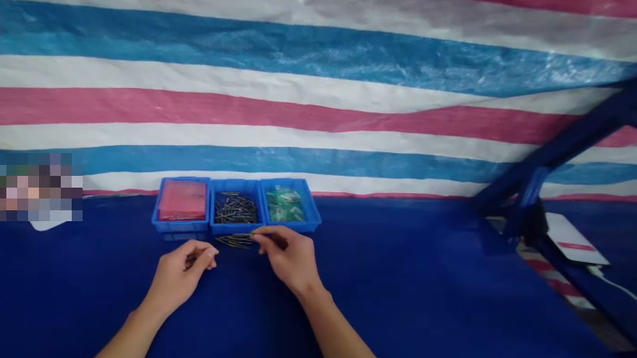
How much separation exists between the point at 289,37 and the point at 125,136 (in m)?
0.325

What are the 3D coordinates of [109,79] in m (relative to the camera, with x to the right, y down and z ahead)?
(-0.306, -0.198, 0.367)

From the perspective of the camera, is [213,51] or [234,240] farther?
[234,240]

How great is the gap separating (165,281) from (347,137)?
1.471 feet

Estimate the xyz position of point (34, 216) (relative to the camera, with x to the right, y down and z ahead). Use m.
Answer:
(-0.476, 0.084, 0.373)

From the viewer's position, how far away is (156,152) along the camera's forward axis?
1.555ft

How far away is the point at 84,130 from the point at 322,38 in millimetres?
406

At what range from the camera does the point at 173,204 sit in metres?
0.462

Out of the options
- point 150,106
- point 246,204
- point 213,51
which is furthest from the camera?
point 246,204

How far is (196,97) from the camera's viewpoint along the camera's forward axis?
42.4 centimetres

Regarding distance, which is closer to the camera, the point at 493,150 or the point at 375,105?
the point at 375,105

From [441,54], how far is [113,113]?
490 mm

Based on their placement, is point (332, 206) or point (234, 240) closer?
point (234, 240)

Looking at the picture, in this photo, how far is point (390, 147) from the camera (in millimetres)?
608

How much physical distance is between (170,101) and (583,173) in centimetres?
84.1

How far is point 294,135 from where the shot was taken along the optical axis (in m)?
0.546

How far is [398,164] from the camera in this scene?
63.4cm

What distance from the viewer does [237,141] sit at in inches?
19.95

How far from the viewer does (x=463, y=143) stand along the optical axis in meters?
0.611

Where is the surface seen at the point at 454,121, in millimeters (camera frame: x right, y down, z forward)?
(221, -128, 577)

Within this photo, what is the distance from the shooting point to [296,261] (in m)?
0.384

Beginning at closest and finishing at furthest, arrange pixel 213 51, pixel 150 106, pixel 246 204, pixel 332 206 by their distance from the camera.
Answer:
pixel 213 51 < pixel 150 106 < pixel 246 204 < pixel 332 206

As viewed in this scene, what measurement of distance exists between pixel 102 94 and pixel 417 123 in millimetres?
528
